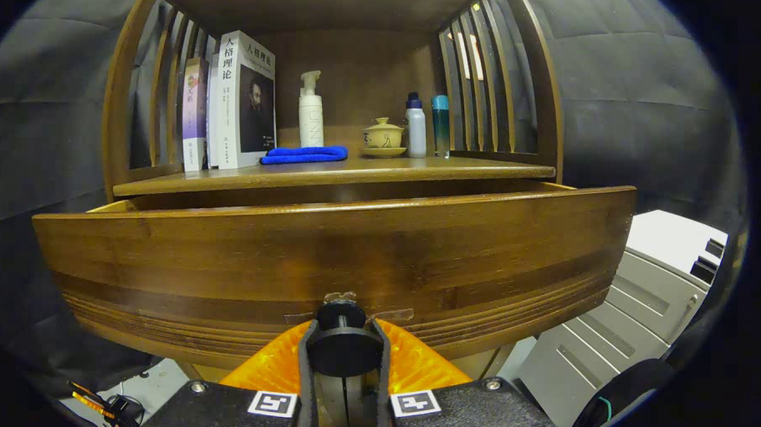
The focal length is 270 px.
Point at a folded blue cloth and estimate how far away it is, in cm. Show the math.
Location: (303, 155)
Opposite edges: (262, 157), (347, 152)
Apparent size = sqrt((347 - 262)**2 + (157 - 152)**2) = 85 px
True size ~ 14.1 cm
Distance = focal length * true size / apparent size = 270 * 14.1 / 85 = 44.8 cm
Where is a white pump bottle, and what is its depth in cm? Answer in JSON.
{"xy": [310, 110], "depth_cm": 46.2}
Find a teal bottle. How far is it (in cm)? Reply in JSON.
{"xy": [441, 126], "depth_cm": 49.6}
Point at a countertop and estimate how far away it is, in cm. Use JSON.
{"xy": [336, 172], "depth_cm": 25.5}
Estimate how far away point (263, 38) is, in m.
0.507
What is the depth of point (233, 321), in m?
0.145
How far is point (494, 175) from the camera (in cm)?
25.2
